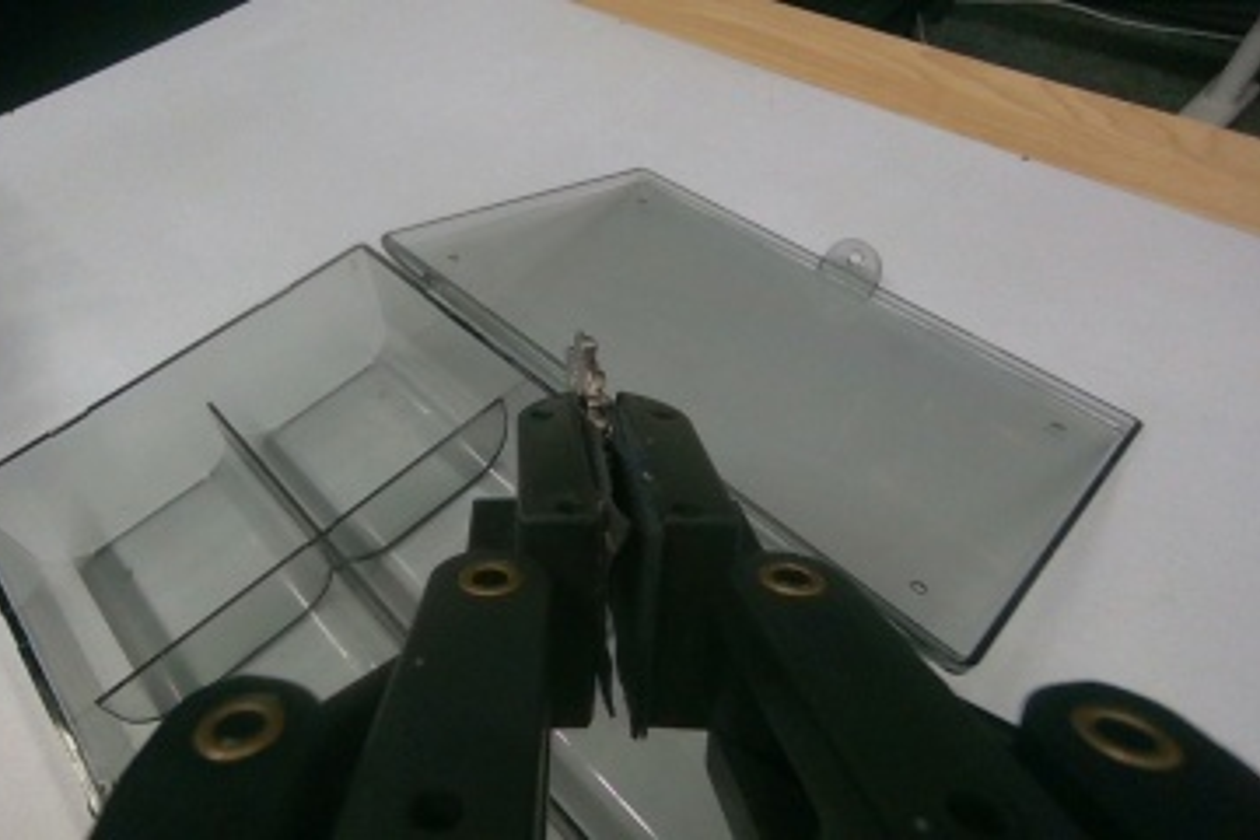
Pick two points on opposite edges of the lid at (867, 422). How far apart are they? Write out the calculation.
True size ≈ 20.3 cm
Edge pixels: (543, 197), (1052, 551)
Apparent size = √((1052 - 543)² + (551 - 197)²) = 620 px
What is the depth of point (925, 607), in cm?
18.5
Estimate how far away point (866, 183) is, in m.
0.286
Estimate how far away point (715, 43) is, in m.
0.397
